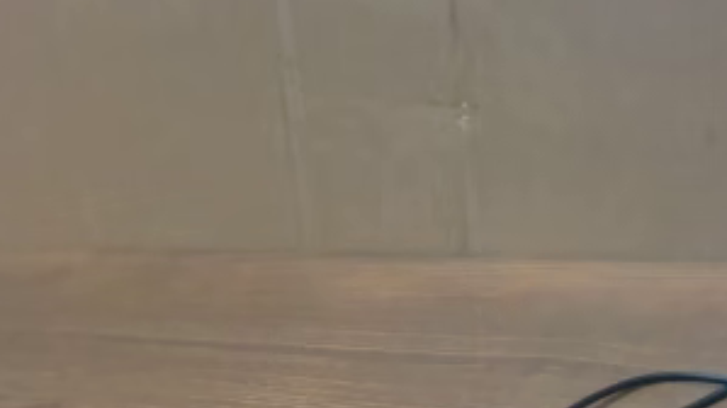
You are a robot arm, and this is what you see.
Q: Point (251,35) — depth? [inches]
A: ~26.1 in
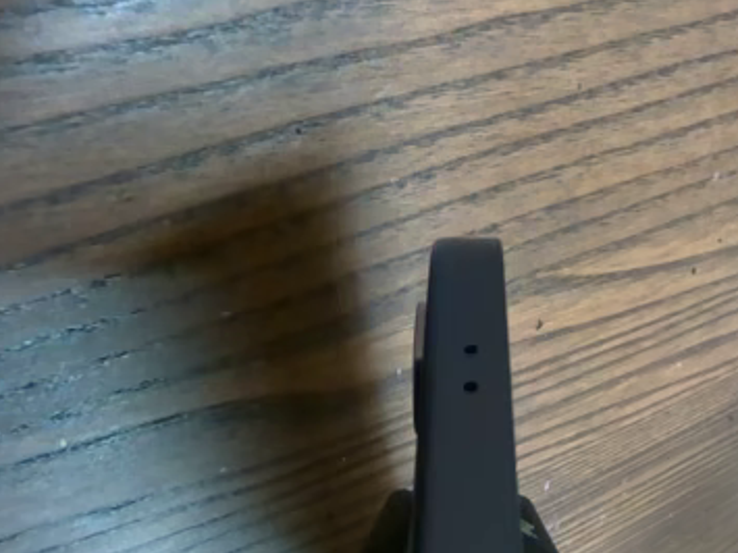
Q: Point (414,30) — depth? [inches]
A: ~3.8 in
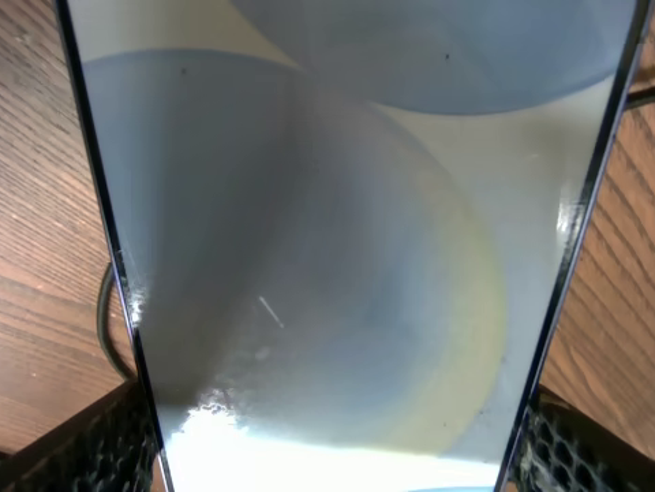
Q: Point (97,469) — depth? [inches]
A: ~2.8 in
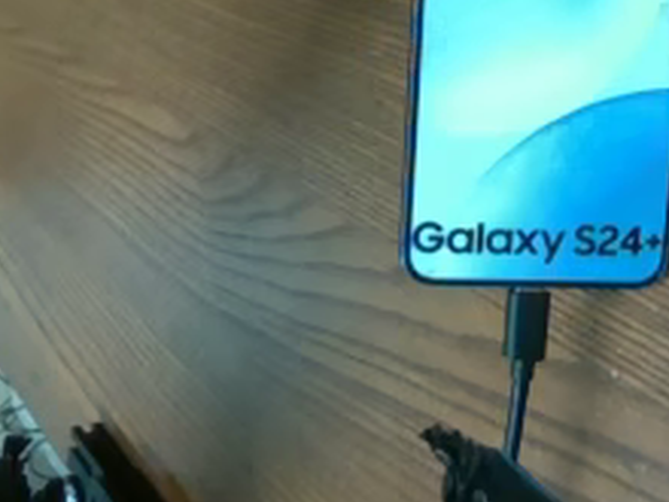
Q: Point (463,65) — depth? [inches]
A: ~10.6 in
